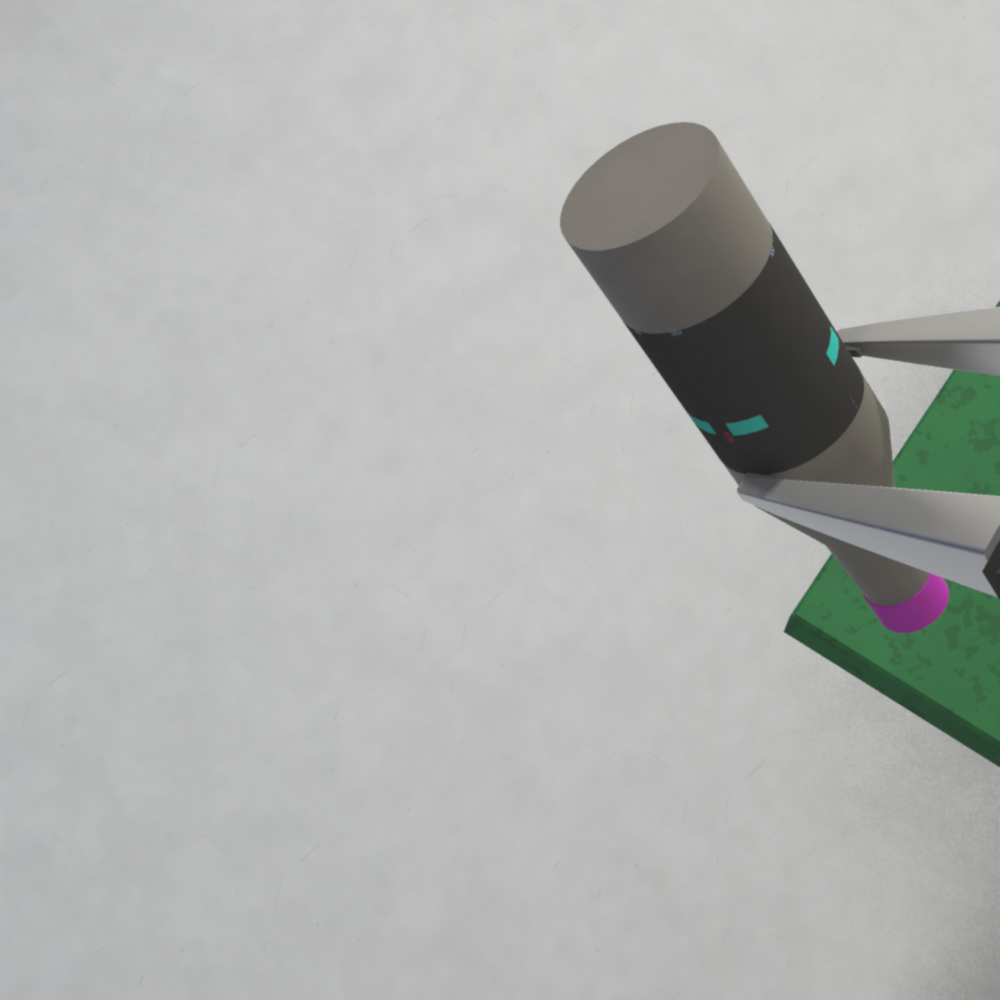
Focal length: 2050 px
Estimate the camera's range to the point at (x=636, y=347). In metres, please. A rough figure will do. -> 2.1 m
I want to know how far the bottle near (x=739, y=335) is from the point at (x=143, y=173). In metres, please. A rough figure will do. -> 1.5 m
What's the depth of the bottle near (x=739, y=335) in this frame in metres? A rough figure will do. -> 0.7 m
